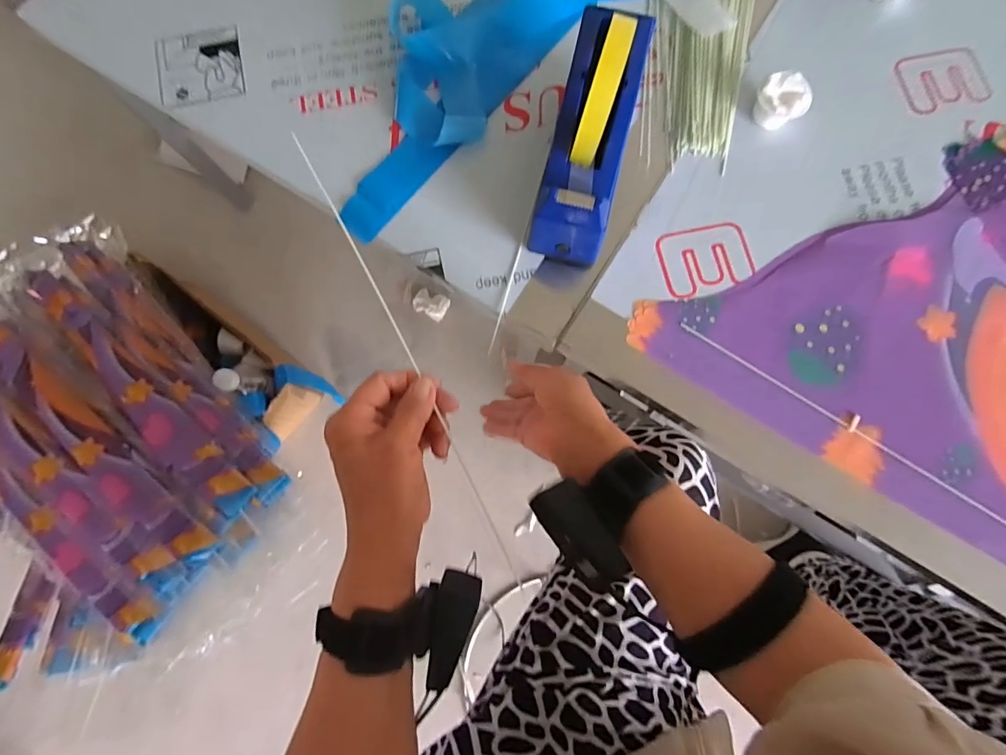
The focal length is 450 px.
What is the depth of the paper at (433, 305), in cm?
91.5
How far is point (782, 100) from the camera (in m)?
0.455
